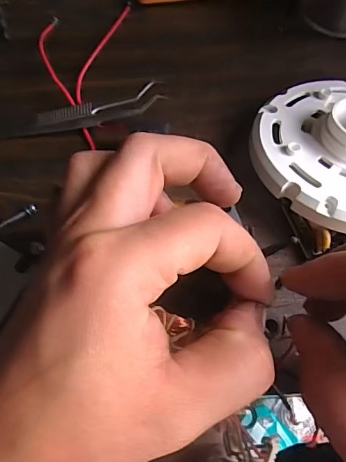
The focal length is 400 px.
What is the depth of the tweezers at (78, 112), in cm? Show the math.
Opposite edges: (11, 136), (161, 93)
Physical span across the view: about 9.9 cm
Span in the image = sqrt((161 - 11)^2 + (136 - 93)^2) = 156 px
Distance from the camera = focal length * physical span / span in the image = 400 * 9.9 / 156 = 25.4 cm
